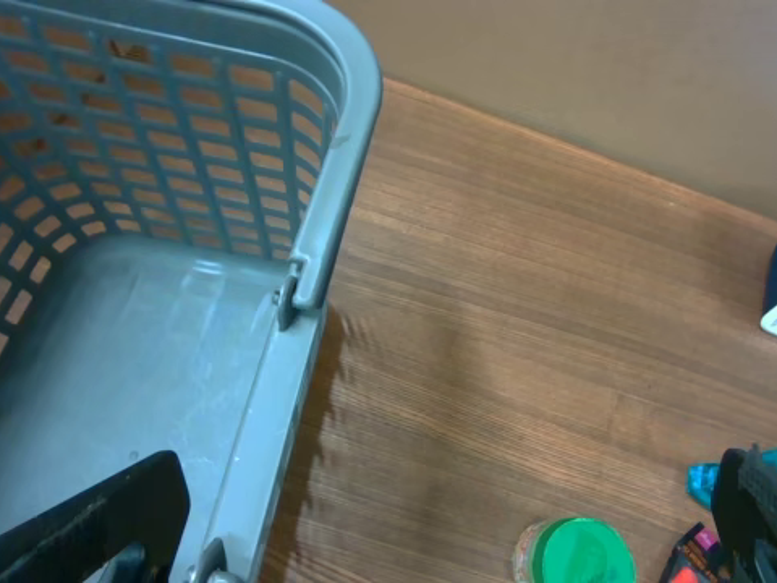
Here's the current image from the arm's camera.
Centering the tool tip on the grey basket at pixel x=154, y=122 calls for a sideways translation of 192 millimetres to the left.
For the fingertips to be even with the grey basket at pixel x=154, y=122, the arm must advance 278 millimetres.
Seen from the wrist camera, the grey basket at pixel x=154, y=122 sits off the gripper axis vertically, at 23 millimetres up.
